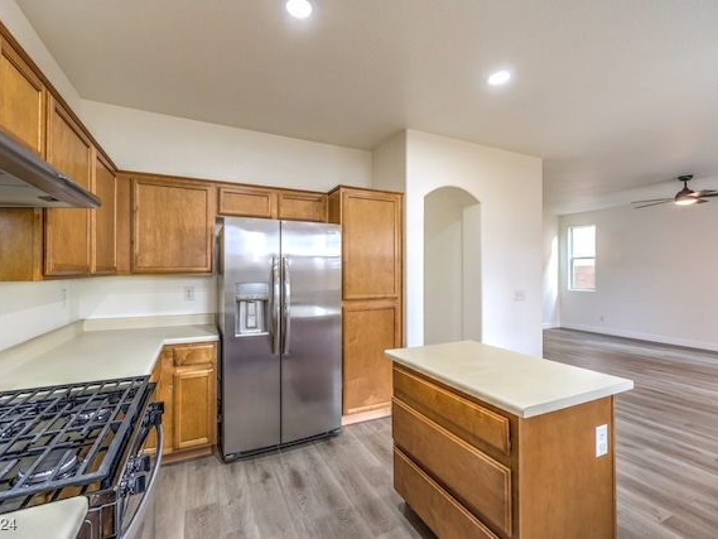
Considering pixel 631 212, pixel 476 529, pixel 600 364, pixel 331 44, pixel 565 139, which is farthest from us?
pixel 631 212

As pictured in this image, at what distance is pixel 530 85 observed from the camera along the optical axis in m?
2.59

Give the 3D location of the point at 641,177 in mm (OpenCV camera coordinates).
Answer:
(4236, -1388, 5222)

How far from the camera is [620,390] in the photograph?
1.44 metres

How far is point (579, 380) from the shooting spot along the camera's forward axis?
150cm

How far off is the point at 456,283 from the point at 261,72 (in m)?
3.14

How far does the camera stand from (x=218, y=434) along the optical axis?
8.43 ft

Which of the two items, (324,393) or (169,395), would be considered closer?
(169,395)

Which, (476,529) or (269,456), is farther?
(269,456)

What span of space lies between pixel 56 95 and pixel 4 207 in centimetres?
60

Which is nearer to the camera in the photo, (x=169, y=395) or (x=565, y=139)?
(x=169, y=395)

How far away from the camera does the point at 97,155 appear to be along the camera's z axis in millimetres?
2161

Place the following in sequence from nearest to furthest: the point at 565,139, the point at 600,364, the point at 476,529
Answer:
1. the point at 476,529
2. the point at 565,139
3. the point at 600,364

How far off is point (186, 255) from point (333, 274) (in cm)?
125

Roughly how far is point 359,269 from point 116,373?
6.44 feet

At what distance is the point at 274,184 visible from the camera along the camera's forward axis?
3.46 meters

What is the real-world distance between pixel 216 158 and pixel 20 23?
60.2 inches

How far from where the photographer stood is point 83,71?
2.32 meters

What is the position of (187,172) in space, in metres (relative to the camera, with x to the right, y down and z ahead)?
(-1.60, -0.91, 3.09)

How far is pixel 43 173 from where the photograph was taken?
1.01m

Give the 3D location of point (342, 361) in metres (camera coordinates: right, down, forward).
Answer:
(-0.15, 0.82, 3.01)

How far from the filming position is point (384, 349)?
127 inches

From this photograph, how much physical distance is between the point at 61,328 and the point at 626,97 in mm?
4603
